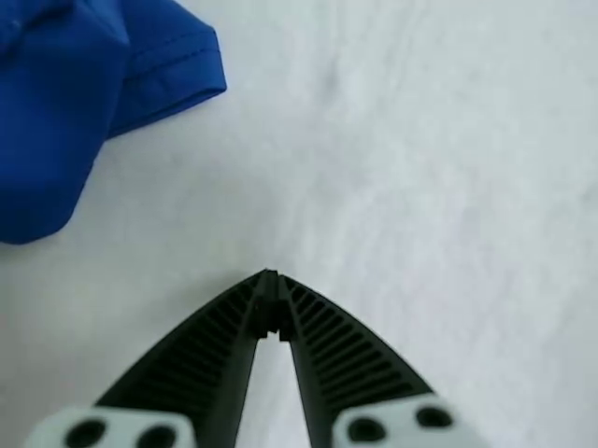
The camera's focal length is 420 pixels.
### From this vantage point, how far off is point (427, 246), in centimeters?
13.2cm

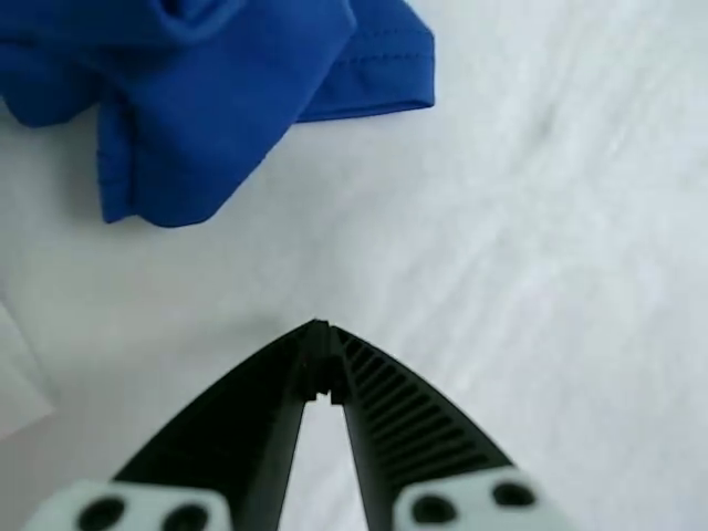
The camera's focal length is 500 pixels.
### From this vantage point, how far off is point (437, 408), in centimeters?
9.7cm

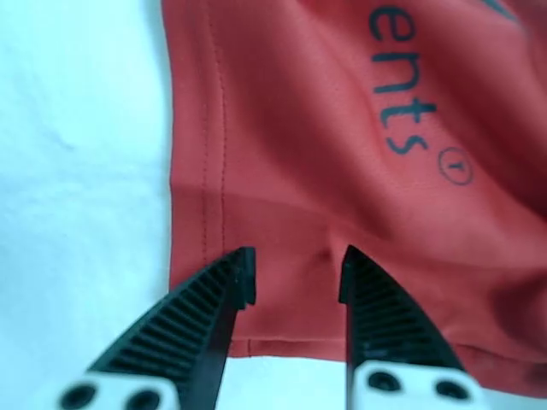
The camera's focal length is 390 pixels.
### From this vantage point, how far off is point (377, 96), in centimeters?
13.1cm

